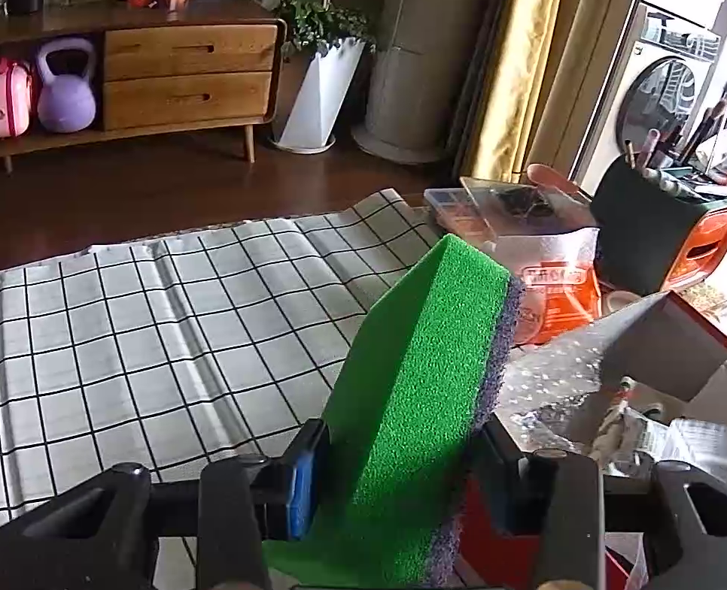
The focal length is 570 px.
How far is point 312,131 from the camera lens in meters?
1.711

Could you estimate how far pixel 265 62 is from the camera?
1463 millimetres

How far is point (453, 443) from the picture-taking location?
0.390ft

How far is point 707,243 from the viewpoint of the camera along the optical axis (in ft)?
1.892

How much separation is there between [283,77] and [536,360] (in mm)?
1407

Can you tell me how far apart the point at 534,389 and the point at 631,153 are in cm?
34.3

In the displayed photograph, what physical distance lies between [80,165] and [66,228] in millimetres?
302

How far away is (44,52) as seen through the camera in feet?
3.911

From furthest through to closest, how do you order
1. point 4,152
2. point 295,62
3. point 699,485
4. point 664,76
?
point 664,76 → point 295,62 → point 4,152 → point 699,485

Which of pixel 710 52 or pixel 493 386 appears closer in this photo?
pixel 493 386

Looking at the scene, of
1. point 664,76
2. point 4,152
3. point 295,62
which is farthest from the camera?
point 664,76

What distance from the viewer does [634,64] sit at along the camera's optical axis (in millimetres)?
1615

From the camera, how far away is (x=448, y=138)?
70.07 inches

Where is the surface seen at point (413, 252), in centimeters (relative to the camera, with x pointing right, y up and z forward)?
(5.1, 4.4, 58.1)

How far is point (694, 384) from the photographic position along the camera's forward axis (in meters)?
0.427

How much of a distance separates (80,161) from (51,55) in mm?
361

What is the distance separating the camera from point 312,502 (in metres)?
0.114

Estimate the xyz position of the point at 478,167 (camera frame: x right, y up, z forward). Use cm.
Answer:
(35.2, 39.6, 168.6)

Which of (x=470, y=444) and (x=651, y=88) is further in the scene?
(x=651, y=88)

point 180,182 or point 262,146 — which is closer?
point 180,182

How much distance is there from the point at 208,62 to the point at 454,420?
1.486 meters

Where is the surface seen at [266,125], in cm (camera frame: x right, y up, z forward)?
(-31.2, 53.7, 172.5)

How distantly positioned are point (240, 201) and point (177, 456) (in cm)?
122.7
